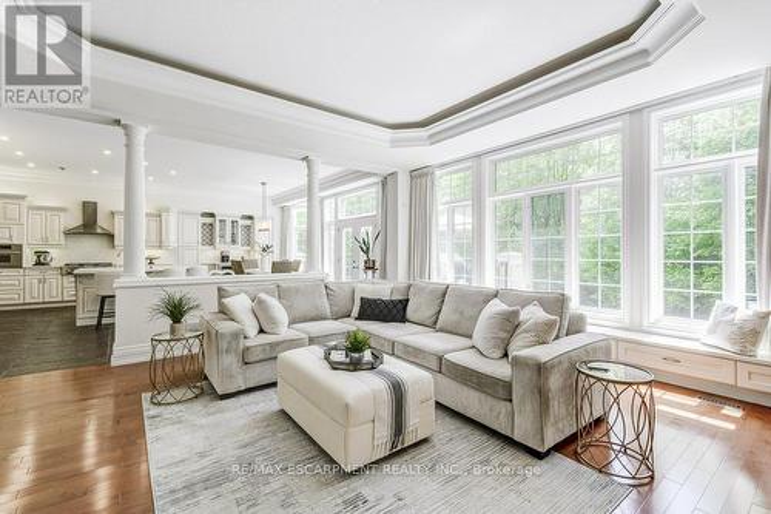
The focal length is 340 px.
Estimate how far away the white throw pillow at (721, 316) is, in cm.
304.1
